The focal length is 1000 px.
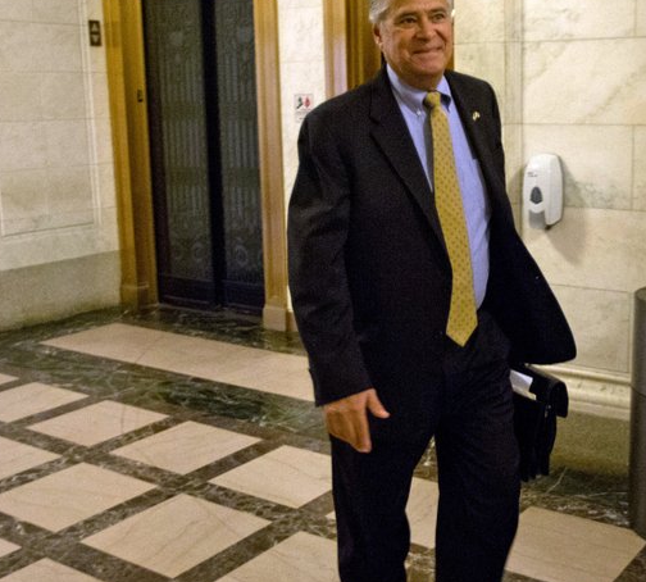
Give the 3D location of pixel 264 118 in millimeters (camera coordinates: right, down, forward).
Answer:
(-342, -1010, 5796)

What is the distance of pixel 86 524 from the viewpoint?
3358mm

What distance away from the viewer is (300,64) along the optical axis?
555cm

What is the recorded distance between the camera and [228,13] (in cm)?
598

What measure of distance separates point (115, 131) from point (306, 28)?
1732 millimetres

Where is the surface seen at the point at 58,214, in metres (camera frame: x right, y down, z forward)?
(-1.70, -0.49, 6.34)

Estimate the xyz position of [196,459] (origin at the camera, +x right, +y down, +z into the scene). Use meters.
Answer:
(-0.50, 0.66, 3.93)

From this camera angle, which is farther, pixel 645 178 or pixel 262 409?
pixel 262 409

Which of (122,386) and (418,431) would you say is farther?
(122,386)

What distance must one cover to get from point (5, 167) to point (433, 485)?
3.64m

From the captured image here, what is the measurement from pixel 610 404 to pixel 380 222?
1.91m

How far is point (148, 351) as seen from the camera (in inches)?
218

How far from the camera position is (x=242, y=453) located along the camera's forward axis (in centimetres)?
399

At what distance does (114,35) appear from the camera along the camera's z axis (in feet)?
21.2

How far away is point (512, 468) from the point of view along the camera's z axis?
2237mm

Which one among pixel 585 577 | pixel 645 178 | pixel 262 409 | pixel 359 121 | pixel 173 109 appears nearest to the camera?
pixel 359 121

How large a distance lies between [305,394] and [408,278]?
107 inches

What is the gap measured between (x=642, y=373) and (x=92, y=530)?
185 cm

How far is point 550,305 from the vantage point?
224cm

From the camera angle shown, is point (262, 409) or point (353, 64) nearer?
point (262, 409)

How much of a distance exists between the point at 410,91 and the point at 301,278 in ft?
1.54

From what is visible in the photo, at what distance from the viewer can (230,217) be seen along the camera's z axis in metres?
6.33

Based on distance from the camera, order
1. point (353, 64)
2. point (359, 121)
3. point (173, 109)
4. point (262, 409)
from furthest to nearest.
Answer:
point (173, 109)
point (353, 64)
point (262, 409)
point (359, 121)
